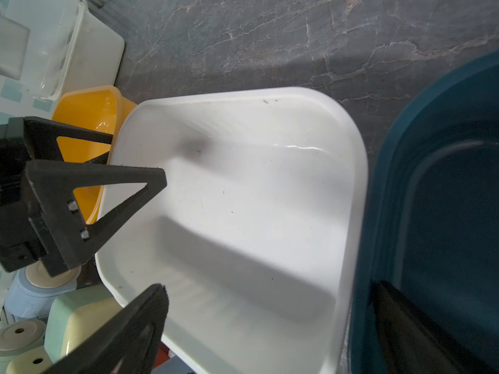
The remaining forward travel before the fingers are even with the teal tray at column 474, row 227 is 1.3 inches.
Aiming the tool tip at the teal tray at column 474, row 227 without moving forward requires 4.6 inches to the right and 0.5 inches up.
